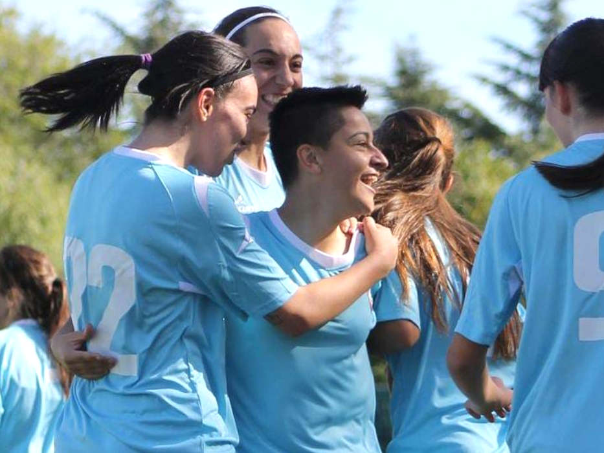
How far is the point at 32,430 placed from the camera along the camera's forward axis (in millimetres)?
14307

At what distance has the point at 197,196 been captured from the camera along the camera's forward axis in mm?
7510

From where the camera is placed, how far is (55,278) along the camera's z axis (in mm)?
14979

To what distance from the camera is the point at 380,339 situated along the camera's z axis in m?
8.89

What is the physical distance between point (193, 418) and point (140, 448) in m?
0.17

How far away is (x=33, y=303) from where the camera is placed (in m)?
14.7

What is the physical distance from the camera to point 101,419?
744 centimetres

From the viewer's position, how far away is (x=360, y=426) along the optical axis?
8.32 meters

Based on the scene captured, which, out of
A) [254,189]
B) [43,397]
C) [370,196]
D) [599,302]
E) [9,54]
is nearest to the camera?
[599,302]

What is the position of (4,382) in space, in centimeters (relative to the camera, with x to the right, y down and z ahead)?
(-154, 81, 1414)

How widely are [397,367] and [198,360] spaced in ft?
5.64

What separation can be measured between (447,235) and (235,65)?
1478 mm

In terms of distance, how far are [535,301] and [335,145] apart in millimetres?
1564

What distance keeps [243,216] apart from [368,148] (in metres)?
0.45

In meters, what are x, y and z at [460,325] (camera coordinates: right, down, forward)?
(0.44, 0.27, 7.51)

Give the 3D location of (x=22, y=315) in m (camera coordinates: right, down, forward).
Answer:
(-1.52, 0.48, 14.79)

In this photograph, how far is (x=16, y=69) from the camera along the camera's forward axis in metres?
76.3

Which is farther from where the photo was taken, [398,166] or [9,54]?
[9,54]

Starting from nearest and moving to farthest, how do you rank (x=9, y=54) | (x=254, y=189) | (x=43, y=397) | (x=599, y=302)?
1. (x=599, y=302)
2. (x=254, y=189)
3. (x=43, y=397)
4. (x=9, y=54)

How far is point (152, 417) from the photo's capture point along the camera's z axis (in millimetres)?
7304

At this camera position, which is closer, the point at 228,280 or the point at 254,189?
the point at 228,280

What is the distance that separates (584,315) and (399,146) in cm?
257

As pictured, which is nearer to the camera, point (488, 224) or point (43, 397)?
point (488, 224)
